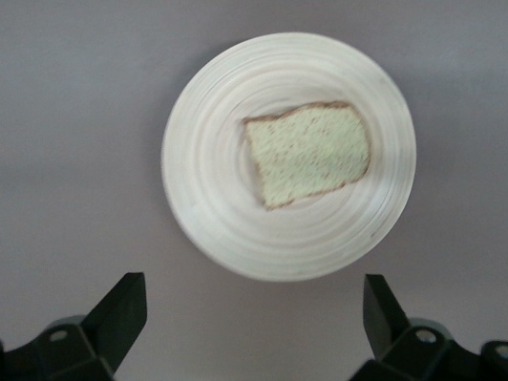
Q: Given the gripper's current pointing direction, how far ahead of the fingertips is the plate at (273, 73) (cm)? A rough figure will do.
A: 28 cm
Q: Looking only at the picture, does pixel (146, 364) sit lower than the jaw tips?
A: yes
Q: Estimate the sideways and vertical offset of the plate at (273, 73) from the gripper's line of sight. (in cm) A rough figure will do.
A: right by 0 cm / up by 13 cm
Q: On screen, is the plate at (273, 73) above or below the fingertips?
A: above
